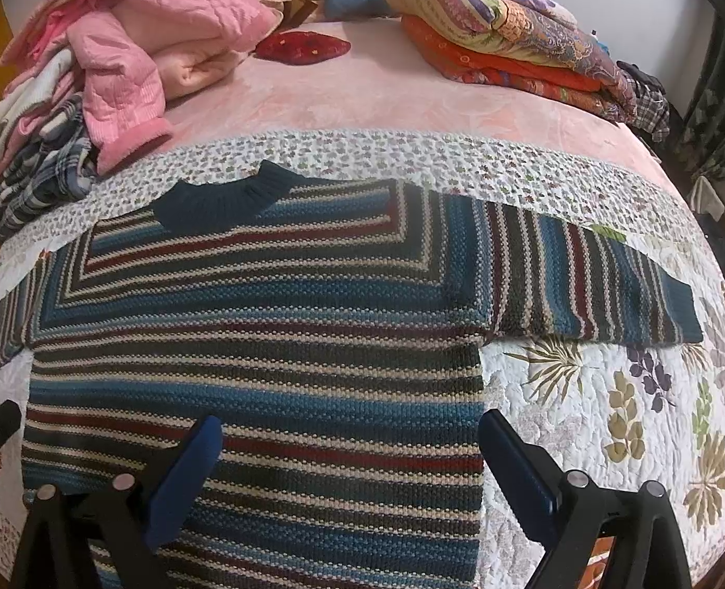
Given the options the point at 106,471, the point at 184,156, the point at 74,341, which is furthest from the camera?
the point at 184,156

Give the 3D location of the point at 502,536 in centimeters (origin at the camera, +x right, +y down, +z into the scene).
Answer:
(11.4, 18.6, 18.0)

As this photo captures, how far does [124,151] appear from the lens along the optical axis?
0.38 meters

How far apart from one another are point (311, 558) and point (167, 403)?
0.17 m

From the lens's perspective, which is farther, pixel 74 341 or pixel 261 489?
pixel 74 341

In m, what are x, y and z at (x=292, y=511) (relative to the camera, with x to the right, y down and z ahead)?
(-0.050, 0.159, 0.192)

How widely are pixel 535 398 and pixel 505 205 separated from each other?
0.689ft

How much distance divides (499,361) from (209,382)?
0.25 meters

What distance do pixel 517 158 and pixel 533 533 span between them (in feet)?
1.50

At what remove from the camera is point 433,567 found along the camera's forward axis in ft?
0.55

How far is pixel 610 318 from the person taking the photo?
10.10 inches

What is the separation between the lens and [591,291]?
0.27 metres

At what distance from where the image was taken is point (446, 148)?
0.40 m

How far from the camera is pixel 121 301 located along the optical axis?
0.28 metres

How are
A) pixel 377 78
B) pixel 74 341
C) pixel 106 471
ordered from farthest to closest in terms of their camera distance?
pixel 377 78, pixel 74 341, pixel 106 471

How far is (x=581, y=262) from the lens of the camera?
287 mm

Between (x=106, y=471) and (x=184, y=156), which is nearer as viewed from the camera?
(x=106, y=471)

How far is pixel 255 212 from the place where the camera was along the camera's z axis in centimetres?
32.7

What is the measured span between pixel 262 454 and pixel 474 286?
0.22 m

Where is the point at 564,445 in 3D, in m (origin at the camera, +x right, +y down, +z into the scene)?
(0.177, 0.125, 0.213)

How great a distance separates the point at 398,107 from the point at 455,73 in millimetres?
217

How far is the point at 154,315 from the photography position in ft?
0.89
